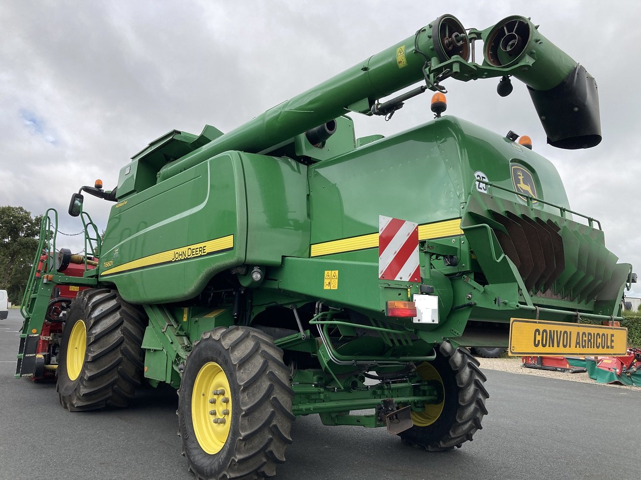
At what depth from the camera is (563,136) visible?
3.77m

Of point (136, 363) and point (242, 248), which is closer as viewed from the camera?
point (242, 248)

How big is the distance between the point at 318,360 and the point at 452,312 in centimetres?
178

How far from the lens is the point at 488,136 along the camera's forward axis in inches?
147

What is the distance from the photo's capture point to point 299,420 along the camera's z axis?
19.8ft

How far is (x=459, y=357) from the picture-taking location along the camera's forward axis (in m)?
4.78

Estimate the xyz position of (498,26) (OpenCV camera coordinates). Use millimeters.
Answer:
(1167, -1402, 3186)

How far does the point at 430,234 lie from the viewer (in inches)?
135

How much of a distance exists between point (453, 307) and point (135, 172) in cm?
466

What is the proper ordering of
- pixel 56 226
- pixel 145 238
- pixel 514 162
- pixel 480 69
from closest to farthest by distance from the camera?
pixel 480 69 → pixel 514 162 → pixel 145 238 → pixel 56 226

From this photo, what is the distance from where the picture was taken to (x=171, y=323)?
17.0ft

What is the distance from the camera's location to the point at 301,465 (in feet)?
13.7

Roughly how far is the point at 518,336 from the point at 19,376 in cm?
652

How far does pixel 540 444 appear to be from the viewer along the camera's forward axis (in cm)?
541

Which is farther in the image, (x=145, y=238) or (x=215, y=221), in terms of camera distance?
(x=145, y=238)

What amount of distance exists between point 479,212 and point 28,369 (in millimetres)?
6289

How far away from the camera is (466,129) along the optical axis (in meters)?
3.52

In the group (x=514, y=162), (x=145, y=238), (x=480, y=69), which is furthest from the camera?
(x=145, y=238)

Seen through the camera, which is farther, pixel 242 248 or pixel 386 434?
pixel 386 434

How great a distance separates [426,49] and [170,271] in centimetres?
315

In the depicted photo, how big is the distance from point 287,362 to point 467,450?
2120 millimetres

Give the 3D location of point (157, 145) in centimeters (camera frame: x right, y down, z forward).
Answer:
(-201, -117, 599)

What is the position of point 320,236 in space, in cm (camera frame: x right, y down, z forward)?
(0, -3, 430)
